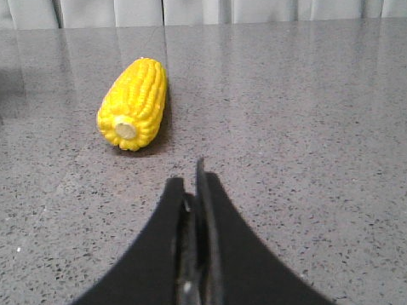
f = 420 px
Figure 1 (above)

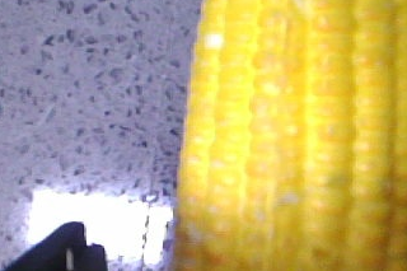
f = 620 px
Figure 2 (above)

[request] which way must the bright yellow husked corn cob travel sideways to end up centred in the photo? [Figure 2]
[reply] left
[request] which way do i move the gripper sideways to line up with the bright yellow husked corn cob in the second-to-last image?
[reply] left
